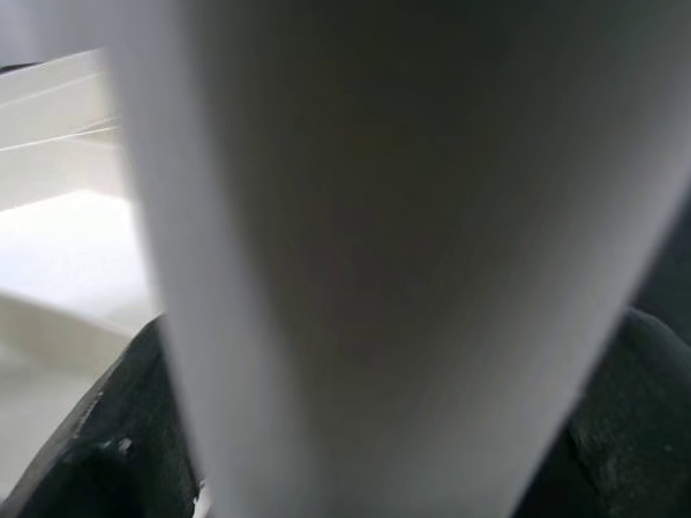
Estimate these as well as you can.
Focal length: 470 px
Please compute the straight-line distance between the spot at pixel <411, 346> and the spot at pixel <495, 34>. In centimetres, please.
Straight line: 3.3cm.
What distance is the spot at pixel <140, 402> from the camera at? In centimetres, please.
Roughly 6.3cm.
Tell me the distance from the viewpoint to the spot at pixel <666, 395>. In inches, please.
Around 2.5in.
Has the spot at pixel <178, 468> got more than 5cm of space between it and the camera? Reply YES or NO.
YES
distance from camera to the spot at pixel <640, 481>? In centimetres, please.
Looks like 6.5cm.
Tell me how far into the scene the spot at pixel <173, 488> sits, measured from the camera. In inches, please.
I'd say 2.6in.
